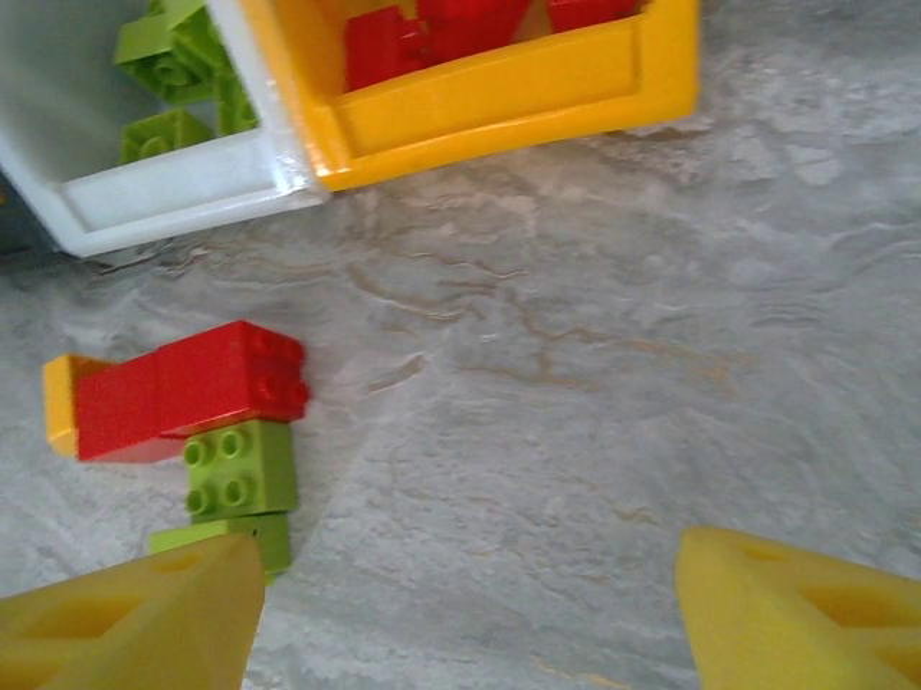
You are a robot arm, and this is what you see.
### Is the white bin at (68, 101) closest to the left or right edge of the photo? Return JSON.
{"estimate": "left"}

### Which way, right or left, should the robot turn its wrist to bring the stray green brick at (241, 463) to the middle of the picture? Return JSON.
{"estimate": "left"}

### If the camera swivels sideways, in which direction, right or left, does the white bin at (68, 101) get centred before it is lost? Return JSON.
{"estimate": "left"}

